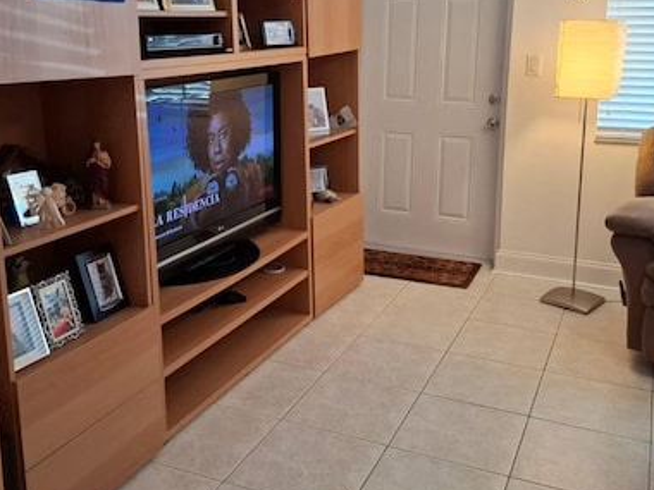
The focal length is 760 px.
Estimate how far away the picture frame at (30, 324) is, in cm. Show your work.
Edge pixels: (11, 292), (33, 364)
Actual span ≈ 19.9 cm
Span in pixels = √((33 - 11)² + (364 - 292)²) = 75 px
Depth = focal length · actual span / span in pixels = 760 · 19.9 / 75 = 201.7 cm
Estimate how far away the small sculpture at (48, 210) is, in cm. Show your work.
Edge pixels: (43, 187), (57, 229)
Actual span ≈ 12.1 cm
Span in pixels = √((57 - 43)² + (229 - 187)²) = 44 px
Depth = focal length · actual span / span in pixels = 760 · 12.1 / 44 = 209.0 cm
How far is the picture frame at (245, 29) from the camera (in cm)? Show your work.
Edge pixels: (238, 11), (247, 50)
Actual span ≈ 15.8 cm
Span in pixels = √((247 - 238)² + (50 - 11)²) = 40 px
Depth = focal length · actual span / span in pixels = 760 · 15.8 / 40 = 300.2 cm
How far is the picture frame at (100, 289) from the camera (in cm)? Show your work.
Edge pixels: (90, 250), (108, 316)
Actual span ≈ 21.0 cm
Span in pixels = √((108 - 90)² + (316 - 250)²) = 68 px
Depth = focal length · actual span / span in pixels = 760 · 21.0 / 68 = 234.7 cm
